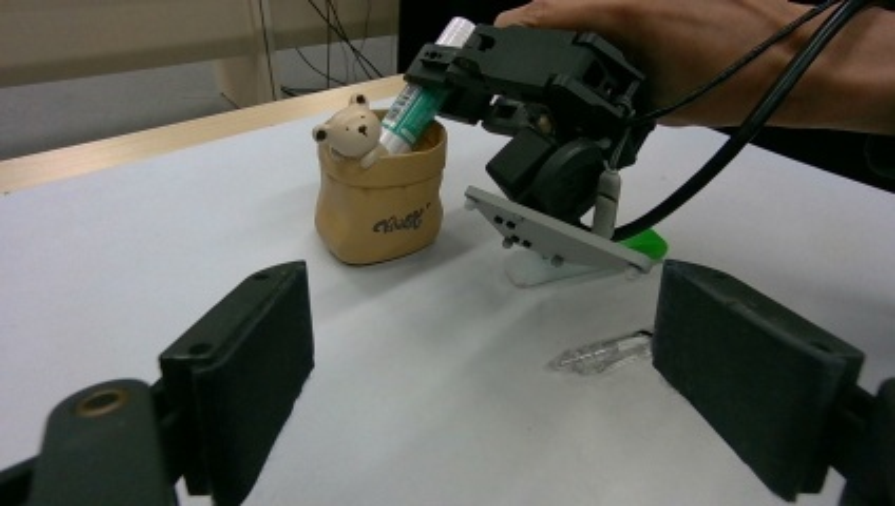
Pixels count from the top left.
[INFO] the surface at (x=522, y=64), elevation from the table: 13.8 centimeters
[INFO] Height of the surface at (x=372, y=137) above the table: 9.0 centimeters
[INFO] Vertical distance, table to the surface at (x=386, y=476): 0.0 centimeters
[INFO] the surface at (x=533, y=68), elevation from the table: 13.9 centimeters
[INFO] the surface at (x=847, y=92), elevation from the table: 14.2 centimeters
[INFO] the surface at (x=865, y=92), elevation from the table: 14.3 centimeters
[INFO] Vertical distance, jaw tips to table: 12.3 centimeters
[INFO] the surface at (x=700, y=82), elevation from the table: 13.8 centimeters
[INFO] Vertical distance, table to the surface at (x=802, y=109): 13.1 centimeters
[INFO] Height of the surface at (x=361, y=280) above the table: 0.0 centimeters
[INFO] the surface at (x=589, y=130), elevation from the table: 12.0 centimeters
